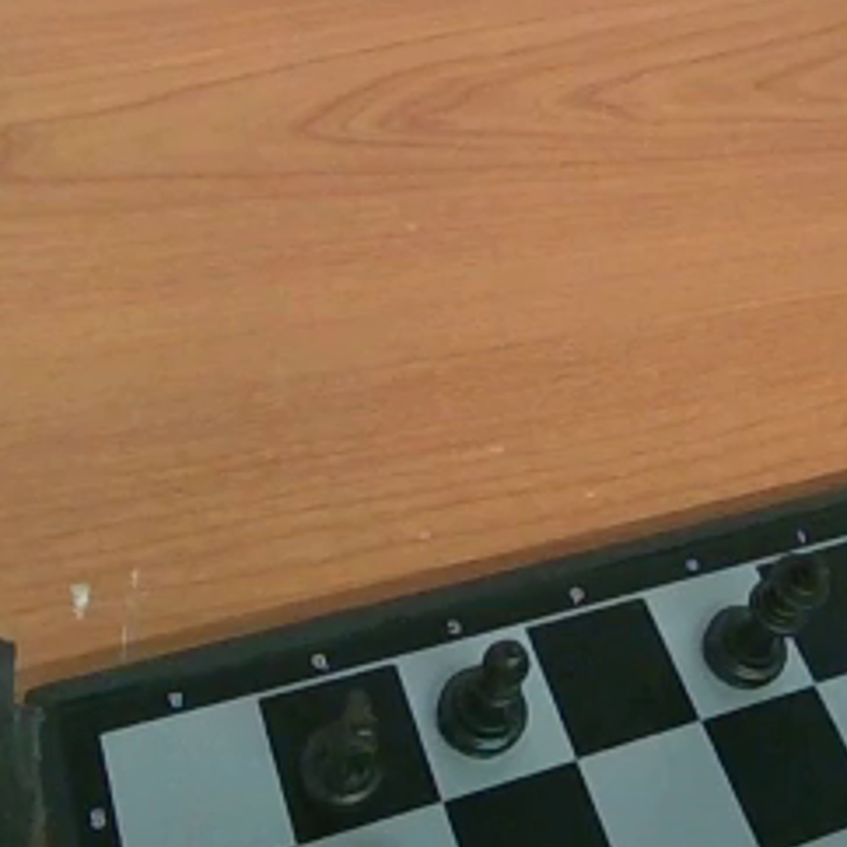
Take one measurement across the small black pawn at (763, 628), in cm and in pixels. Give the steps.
Real size ~ 3.5 cm
Endpoints: (717, 675), (823, 569)
Size in the image = sqrt((823 - 717)**2 + (675 - 569)**2) = 150 px
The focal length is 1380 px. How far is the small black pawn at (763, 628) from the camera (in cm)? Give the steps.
Distance = focal length * real size / size in the image = 1380 * 3.5 / 150 = 32.2 cm
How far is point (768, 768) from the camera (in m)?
0.305
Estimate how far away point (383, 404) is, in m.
0.367
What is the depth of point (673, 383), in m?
0.393
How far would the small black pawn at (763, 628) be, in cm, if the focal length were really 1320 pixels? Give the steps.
Distance = focal length * real size / size in the image = 1320 * 3.5 / 150 = 30.8 cm
